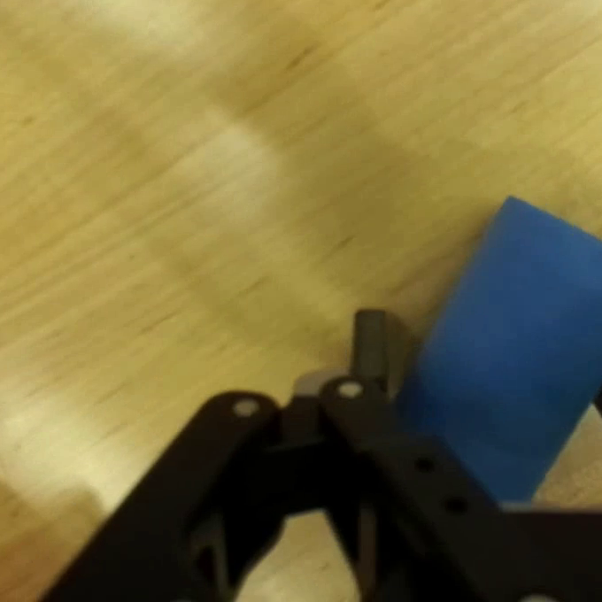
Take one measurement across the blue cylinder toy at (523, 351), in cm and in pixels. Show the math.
Physical span ≈ 3.8 cm
Edges: (445, 302), (594, 396)
Span in pixels = sqrt((594 - 445)^2 + (396 - 302)^2) = 176 px
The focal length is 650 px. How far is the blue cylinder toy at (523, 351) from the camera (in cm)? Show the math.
Distance from the camera = focal length * physical span / span in pixels = 650 * 3.8 / 176 = 14.0 cm
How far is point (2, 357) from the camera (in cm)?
16.3
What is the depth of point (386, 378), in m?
0.132
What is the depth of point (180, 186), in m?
0.155
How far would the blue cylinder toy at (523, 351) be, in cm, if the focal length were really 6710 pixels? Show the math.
Distance from the camera = focal length * physical span / span in pixels = 6710 * 3.8 / 176 = 144.9 cm
